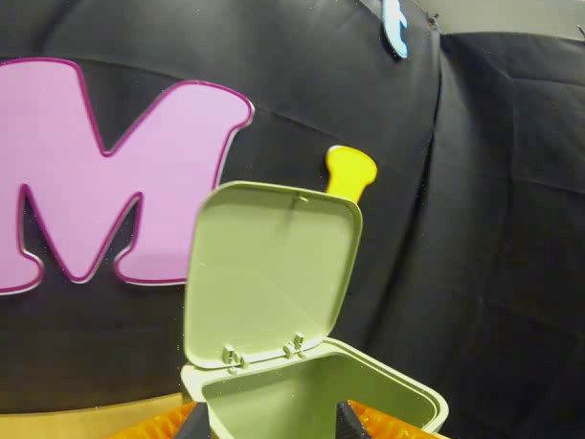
1. Which is nearer to us in this shot, pixel (40, 114) or pixel (476, 194)?
[1] pixel (40, 114)
[2] pixel (476, 194)
[1]
2. Pixel (11, 299) is how far from the camera?
[1] 468 mm
[2] 973 mm
[3] 2023 mm
[4] 225 mm
[4]
3. Distance of pixel (514, 203) relative to pixel (26, 211)?
[1] 1577 mm
[2] 1028 mm
[2]
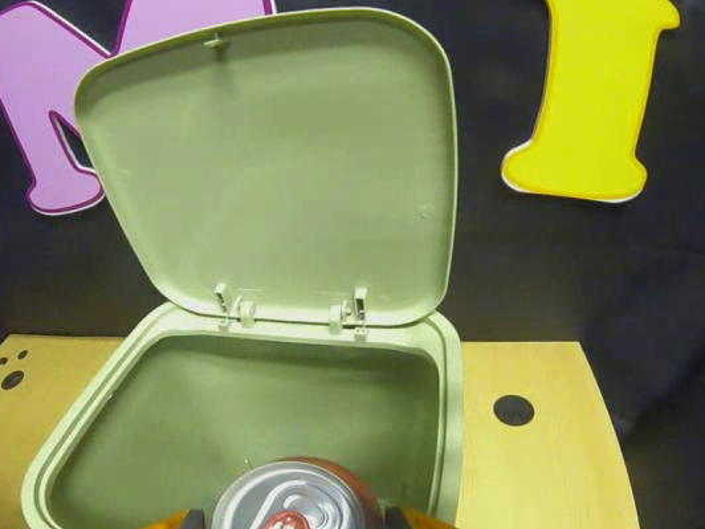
4. Which is nearer to us in this shot, pixel (596, 263) or the lid at (274, 163)?
[1] pixel (596, 263)
[2] the lid at (274, 163)
[2]
5. The bin at (62, 455) is how far from the camera?
[1] 273 mm
[2] 83 mm
[3] 46 mm
[4] 150 mm
[4]
6. Distance of the bin at (62, 455) relative to the lid at (274, 163)?
[1] 190 mm
[2] 347 mm
[1]
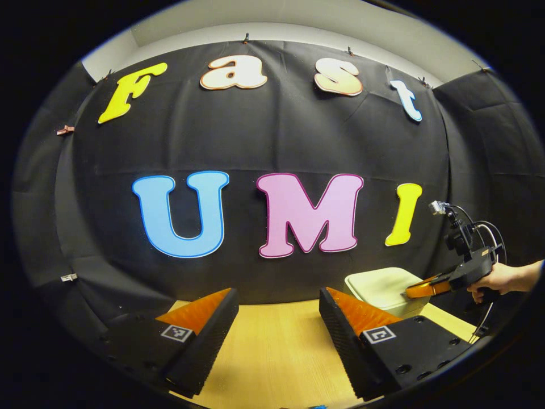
7. Which is nearer to us in this shot, pixel (183, 293) or pixel (159, 133)?
[1] pixel (183, 293)
[2] pixel (159, 133)
[2]
8. Pixel (162, 147) is how far from the camera?
[1] 699 mm
[2] 458 mm
[2]
9. Distance of pixel (162, 149) relative to pixel (351, 201)?
[1] 190 mm
[2] 347 mm
[3] 104 mm
[4] 633 mm
[4]
